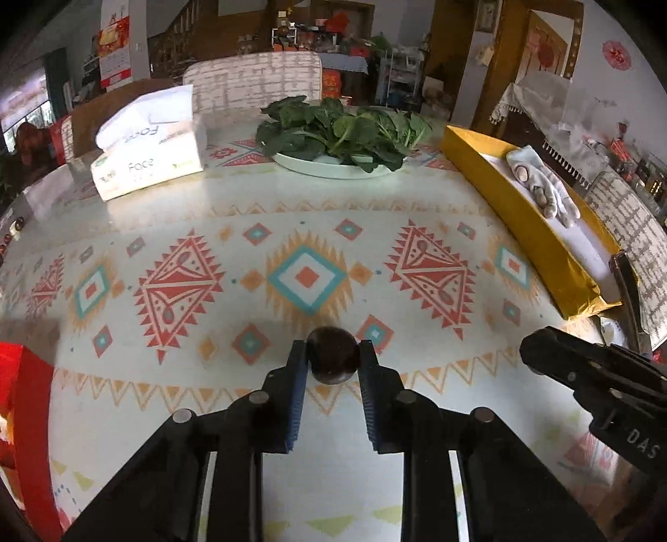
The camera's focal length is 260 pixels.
(1) Locate the dark round fruit and estimate the distance from the camera (mm).
Solution: x=332, y=359, 114 millimetres
(2) What's nearer the camera in this picture, pixel x=167, y=292 or the tablecloth near x=175, y=233?
Solution: pixel x=167, y=292
